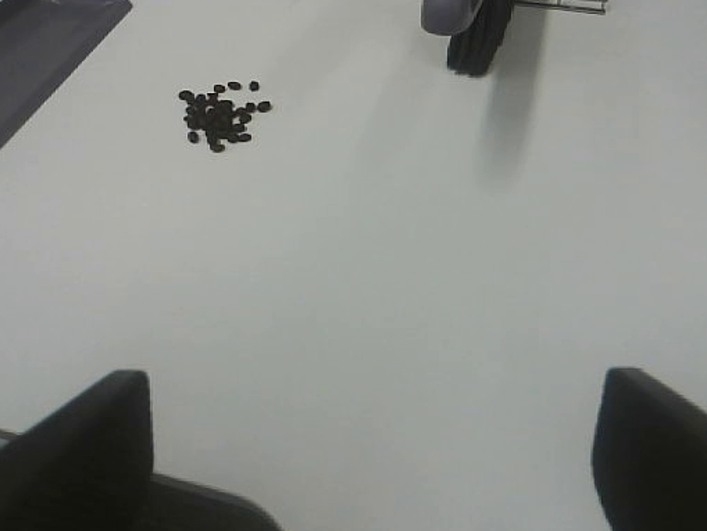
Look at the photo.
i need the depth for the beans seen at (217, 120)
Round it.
The photo places the beans seen at (217, 120) at a depth of 0.51 m.

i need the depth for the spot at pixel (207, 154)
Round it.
The photo places the spot at pixel (207, 154) at a depth of 0.50 m.

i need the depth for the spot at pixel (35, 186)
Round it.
The photo places the spot at pixel (35, 186) at a depth of 0.49 m.

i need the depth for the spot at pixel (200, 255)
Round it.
The photo places the spot at pixel (200, 255) at a depth of 0.44 m.

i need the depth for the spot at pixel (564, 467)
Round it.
The photo places the spot at pixel (564, 467) at a depth of 0.35 m.

